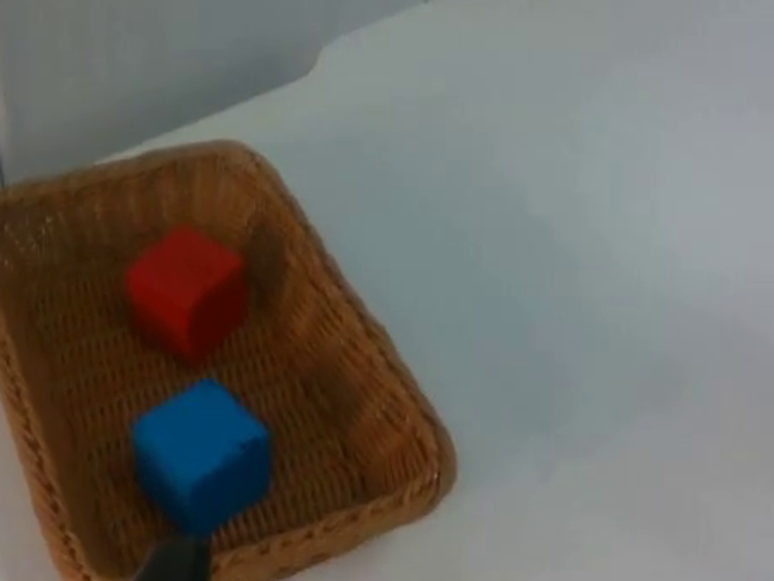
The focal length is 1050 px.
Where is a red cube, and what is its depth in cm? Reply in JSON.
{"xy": [185, 287], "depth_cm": 57.9}
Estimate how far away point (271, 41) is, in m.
0.82
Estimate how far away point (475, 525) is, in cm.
55.1
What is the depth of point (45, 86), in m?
0.72
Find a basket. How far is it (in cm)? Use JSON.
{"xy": [360, 446], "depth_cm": 55.8}
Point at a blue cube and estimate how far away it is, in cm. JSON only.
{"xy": [201, 446], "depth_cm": 50.5}
